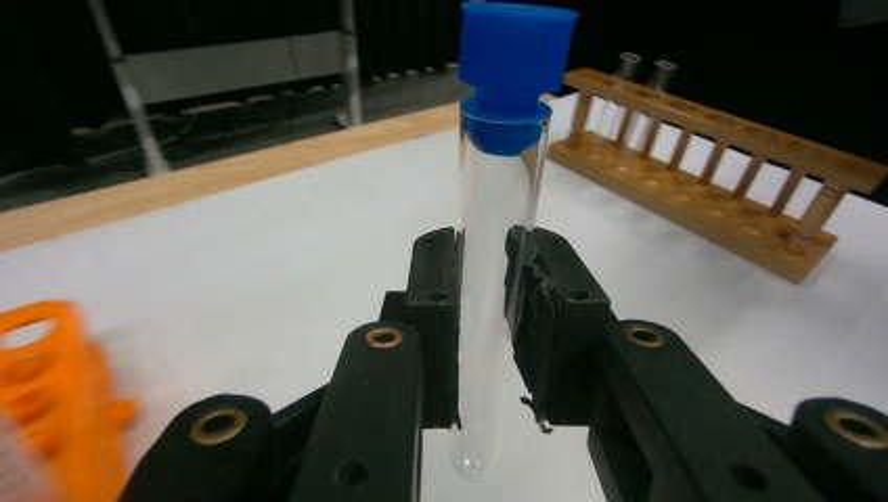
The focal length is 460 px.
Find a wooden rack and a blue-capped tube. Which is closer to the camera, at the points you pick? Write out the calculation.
Wooden rack: at (784, 243), depth ~ 33.7 cm
Blue-capped tube: at (516, 36), depth ~ 5.7 cm
Compare the depths: 5.7 < 33.7
Closer: blue-capped tube
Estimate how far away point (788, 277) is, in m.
0.328
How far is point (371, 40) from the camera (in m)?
2.205
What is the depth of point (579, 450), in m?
0.219
